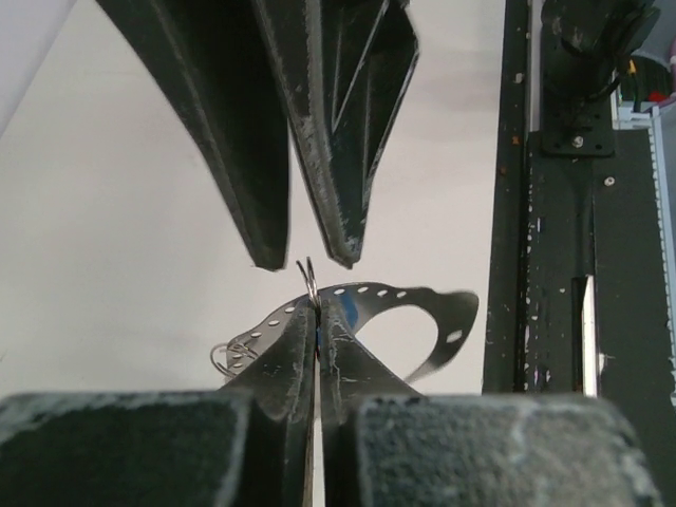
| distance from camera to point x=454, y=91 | 556 millimeters |
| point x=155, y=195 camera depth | 567 millimeters |
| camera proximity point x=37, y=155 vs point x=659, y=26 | point x=659, y=26 |
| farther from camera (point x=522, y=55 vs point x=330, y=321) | point x=522, y=55 |
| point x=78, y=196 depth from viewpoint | 589 millimeters |
